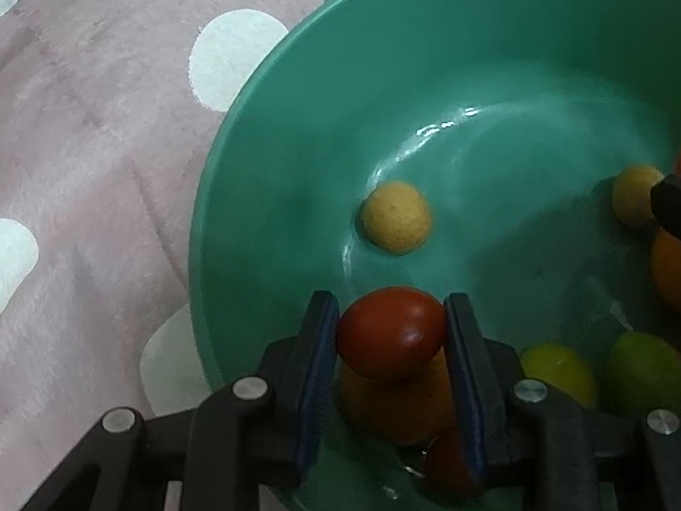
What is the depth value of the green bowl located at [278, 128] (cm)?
13.9

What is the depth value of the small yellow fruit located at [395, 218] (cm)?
16.7

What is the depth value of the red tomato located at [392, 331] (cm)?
10.8

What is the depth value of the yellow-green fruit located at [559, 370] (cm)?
12.7

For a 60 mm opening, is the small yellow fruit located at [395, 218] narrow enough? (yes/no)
yes

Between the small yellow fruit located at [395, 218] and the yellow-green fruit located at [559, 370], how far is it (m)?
0.081

